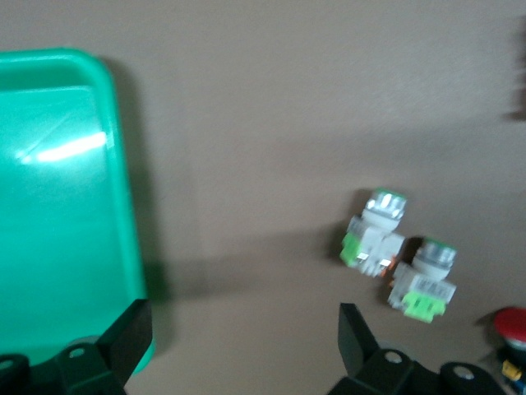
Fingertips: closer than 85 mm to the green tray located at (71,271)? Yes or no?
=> no
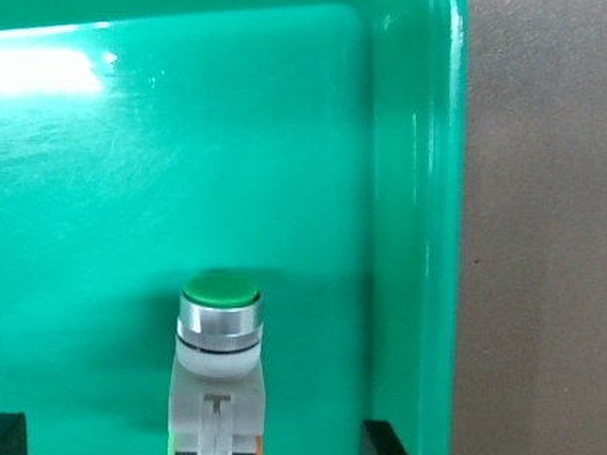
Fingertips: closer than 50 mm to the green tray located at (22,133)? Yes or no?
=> no
